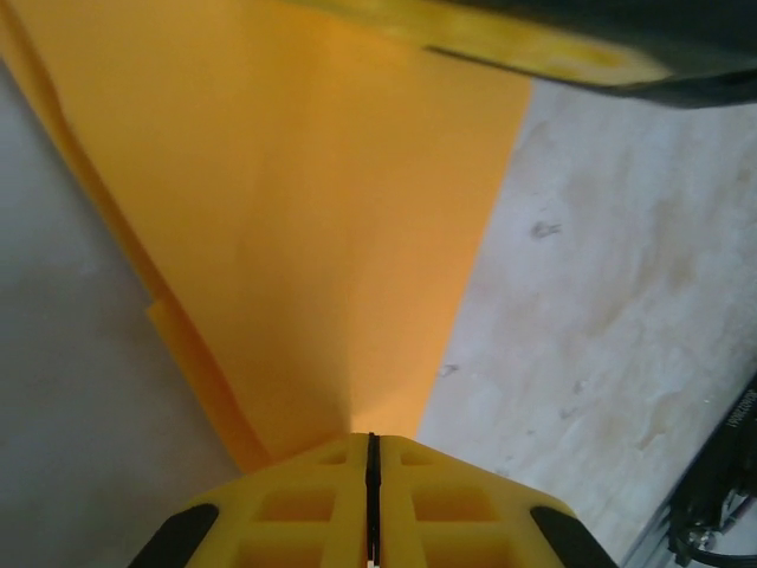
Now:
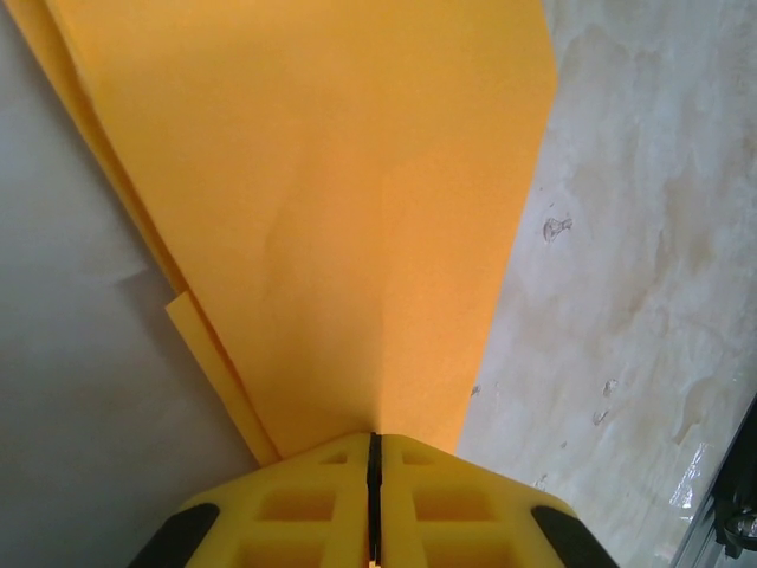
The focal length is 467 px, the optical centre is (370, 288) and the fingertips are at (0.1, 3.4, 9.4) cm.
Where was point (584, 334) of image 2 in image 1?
[561, 333]
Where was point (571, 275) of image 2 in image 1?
[555, 276]
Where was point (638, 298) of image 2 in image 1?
[616, 307]
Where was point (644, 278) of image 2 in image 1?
[624, 290]
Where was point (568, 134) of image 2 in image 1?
[565, 146]
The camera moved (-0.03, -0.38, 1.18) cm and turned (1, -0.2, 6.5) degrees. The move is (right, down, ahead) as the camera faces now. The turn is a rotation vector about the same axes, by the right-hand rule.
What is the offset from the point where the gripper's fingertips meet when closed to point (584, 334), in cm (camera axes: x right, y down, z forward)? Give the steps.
In image 1: (561, 333)
Lens distortion: small
Corrected for the turn = (561, 333) rotated by (-1, 0.2, -6.5) degrees = (568, 319)
Shift in x = 568 - 584 = -16 px
Pixels from centre = 568 - 370 = 198 px
Depth = (focal length * move right - pixels from centre * move ahead) / shift = (467 * (-0.03) - 198 * 1.18) / (-16) = (-14.01 - 233.64) / (-16) = -247.65 / (-16) = 15.5 cm
Right of the camera = (x - centre x) * depth / focal length = (584 - 370) * 15.5 / 467 = 7.1 cm
Down from the camera = (y - centre y) * depth / focal length = (334 - 288) * 15.5 / 467 = 1.5 cm
Offset = (right, down, depth) - fingertips = (7.1, 1.5, 15.5) - (0.1, 3.4, 9.4) = (7.0, -1.9, 6.1) cm
Would closing now pinch that exact spot? no
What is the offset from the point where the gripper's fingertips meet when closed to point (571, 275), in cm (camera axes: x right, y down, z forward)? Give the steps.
In image 1: (555, 276)
Lens distortion: small
Corrected for the turn = (555, 276) rotated by (-1, 0.2, -6.5) degrees = (555, 263)
Shift in x = 555 - 571 = -16 px
Pixels from centre = 555 - 370 = 185 px
Depth = (focal length * move right - pixels from centre * move ahead) / shift = (467 * (-0.03) - 185 * 1.18) / (-16) = (-14.01 - 218.3) / (-16) = -232.31 / (-16) = 14.5 cm
Right of the camera = (x - centre x) * depth / focal length = (571 - 370) * 14.5 / 467 = 6.2 cm
Down from the camera = (y - centre y) * depth / focal length = (275 - 288) * 14.5 / 467 = -0.4 cm
Offset = (right, down, depth) - fingertips = (6.2, -0.4, 14.5) - (0.1, 3.4, 9.4) = (6.1, -3.8, 5.1) cm
Would closing now pinch that exact spot? no
